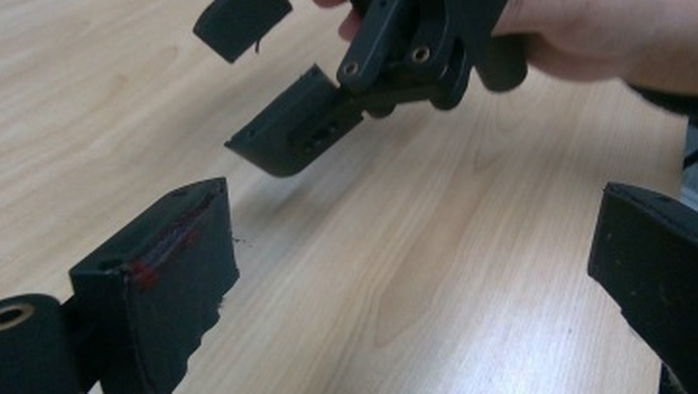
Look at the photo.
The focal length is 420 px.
In this image, the depth of the surface at (35, 97) is roughly 0.26 m.
The estimated depth of the surface at (611, 342) from the camera is 0.20 m.
The depth offset of the surface at (391, 196) relative to the surface at (691, 350) is 0.18 m.
The surface at (505, 153) appears at a camera distance of 0.27 m.
Measured in 3D, the distance from the surface at (505, 153) to the surface at (391, 196) is 0.09 m.
